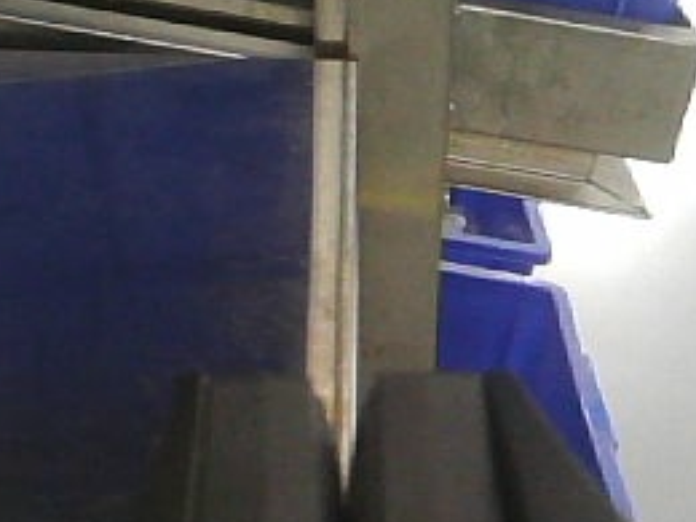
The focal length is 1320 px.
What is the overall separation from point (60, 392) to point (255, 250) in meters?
0.094

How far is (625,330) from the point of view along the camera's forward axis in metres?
1.980

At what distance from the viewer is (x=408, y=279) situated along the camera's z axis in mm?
660

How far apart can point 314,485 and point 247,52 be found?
52.3 centimetres

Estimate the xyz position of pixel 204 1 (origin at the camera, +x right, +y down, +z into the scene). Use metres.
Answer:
(-0.068, -0.124, 0.621)

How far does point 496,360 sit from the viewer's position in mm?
1307

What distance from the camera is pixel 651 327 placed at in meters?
1.989

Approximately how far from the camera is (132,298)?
1.366 ft

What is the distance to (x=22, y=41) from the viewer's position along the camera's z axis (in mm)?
613

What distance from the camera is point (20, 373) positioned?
38.1 centimetres

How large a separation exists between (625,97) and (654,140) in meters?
0.028

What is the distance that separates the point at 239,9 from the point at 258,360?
0.274 m

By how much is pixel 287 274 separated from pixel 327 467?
12.98 inches

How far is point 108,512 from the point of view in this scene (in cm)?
33.2

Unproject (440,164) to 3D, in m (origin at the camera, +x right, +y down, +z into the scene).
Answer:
(0.043, -0.045, 0.615)

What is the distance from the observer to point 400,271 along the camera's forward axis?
655 mm

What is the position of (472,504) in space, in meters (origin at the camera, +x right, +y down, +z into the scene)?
(0.009, 0.018, 0.100)
